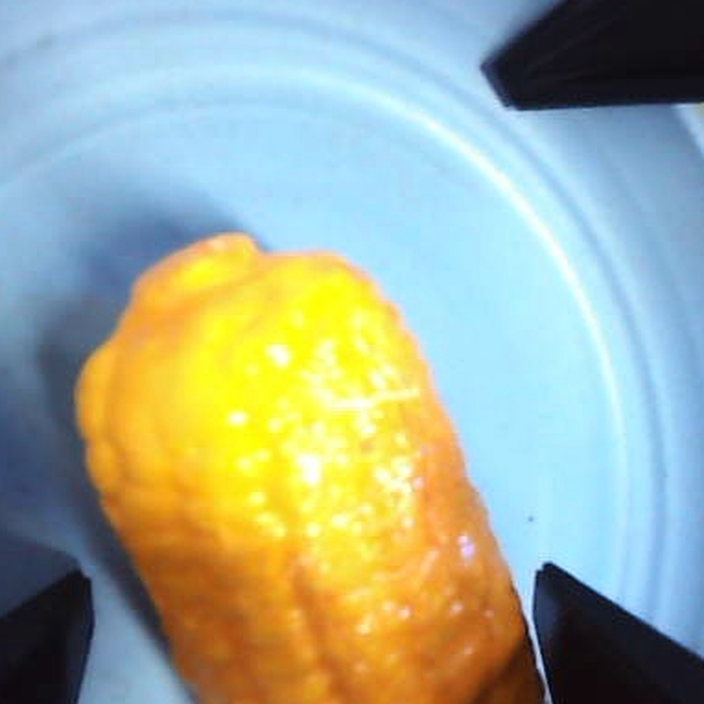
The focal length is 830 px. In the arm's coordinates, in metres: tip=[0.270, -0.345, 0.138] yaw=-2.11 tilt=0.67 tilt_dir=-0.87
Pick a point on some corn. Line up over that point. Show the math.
Corn: at (312, 553)
Where the gripper would land: (322, 591)
Gap right in the image ≈ -0.009 m
Gap up in the image ≈ 0.003 m
Image right, in the arm's axes = (cos(yaw), sin(yaw)) = (cos(-2.11), sin(-2.11)) = (-0.513, -0.858)
Image up, in the arm's axes = (-sin(yaw), cos(yaw)) = (0.858, -0.513)
Move = gap right × image right + gap up × image up = -0.009 × (-0.513, -0.858) + 0.003 × (0.858, -0.513) = (0.007, 0.006) m
Goal = tip + move = (0.270, -0.345) + (0.007, 0.006) = (0.277, -0.339) m
Distance to move = √(0.007² + 0.006²) = 0.009 m
Lined up already (within 0.02 m)? 0.009 < 0.02, so yes
